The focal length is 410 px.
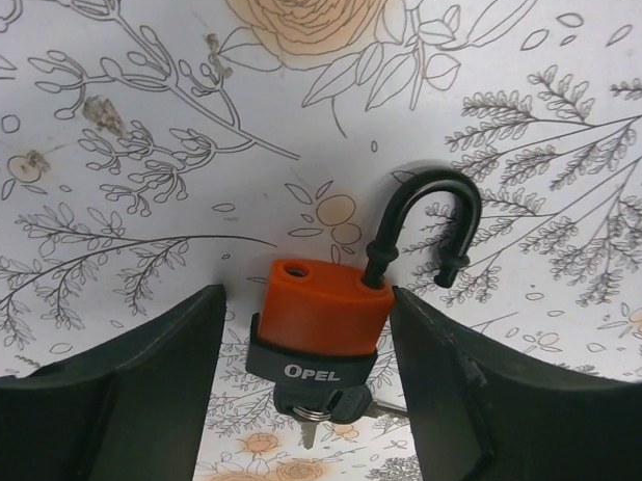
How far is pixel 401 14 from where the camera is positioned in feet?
0.324

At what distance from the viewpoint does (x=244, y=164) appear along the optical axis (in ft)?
0.392

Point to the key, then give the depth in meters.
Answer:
(335,408), 0.176 meters

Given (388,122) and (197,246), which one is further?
(197,246)

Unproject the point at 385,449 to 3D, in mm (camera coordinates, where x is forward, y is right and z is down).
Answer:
(222, 36, 115)

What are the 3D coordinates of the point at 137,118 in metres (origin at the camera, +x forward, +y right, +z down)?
(0.110, -0.050, -0.033)

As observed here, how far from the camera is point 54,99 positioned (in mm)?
106

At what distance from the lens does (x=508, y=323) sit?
0.545ft

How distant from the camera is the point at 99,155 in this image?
0.115 meters

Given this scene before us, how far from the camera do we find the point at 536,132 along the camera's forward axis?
0.389 feet

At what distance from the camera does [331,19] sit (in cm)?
9.9

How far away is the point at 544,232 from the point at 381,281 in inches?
2.31

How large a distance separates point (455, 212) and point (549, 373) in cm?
6.9

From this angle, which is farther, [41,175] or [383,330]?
[383,330]

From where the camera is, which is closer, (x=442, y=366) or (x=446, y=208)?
(x=442, y=366)

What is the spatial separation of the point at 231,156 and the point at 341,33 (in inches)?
1.75

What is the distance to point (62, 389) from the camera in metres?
0.053

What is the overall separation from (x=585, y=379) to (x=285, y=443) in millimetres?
177
